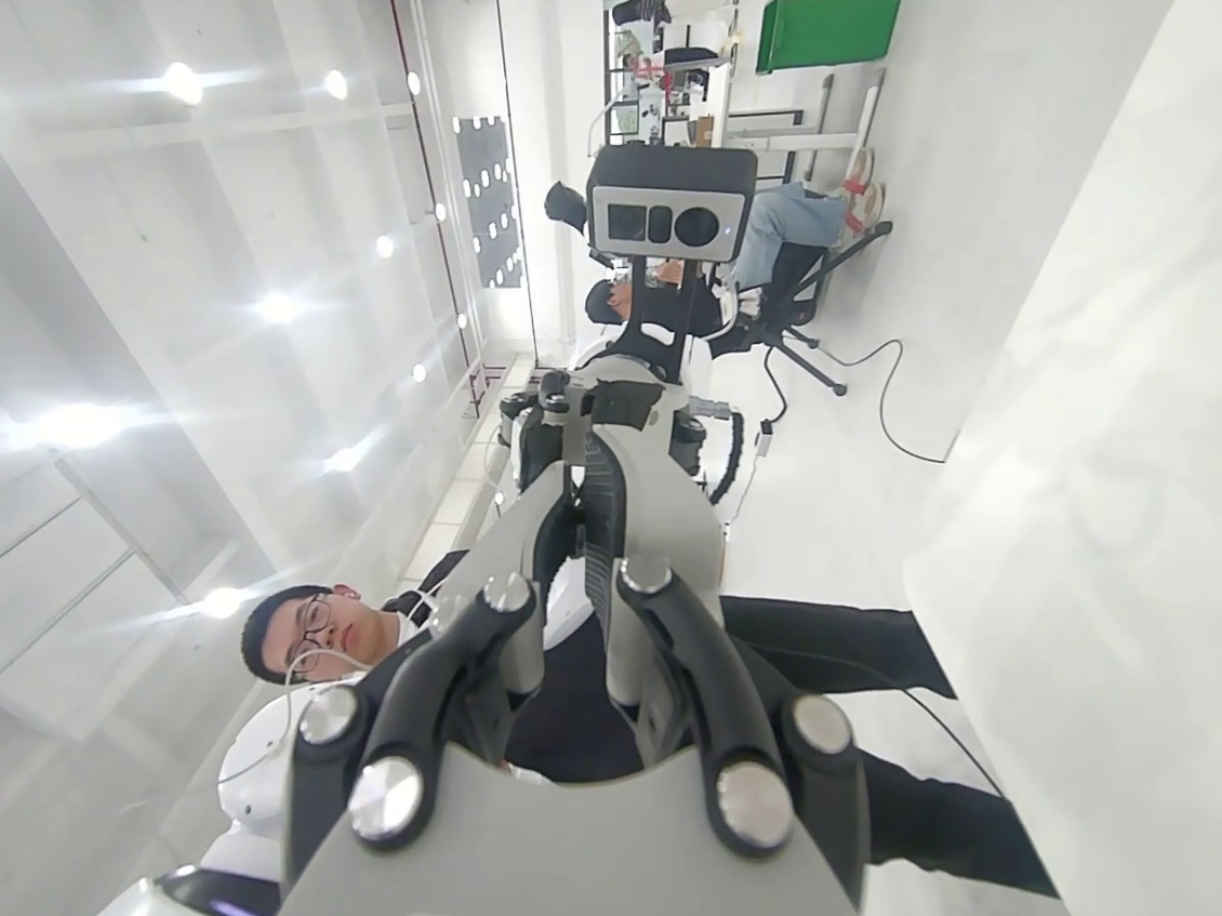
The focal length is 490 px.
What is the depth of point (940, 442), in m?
1.502
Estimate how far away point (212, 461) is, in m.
3.770
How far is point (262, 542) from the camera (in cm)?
415.1
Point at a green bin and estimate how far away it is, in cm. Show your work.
Pixel: (805, 29)
Edge pixels: (762, 33), (891, 34)
Size in pixels = √((891 − 762)² + (34 − 33)²) = 129 px
Physical size ≈ 49.1 cm
Distance from the camera = focal length × physical size / size in pixels = 490 × 49.1 / 129 = 186.5 cm
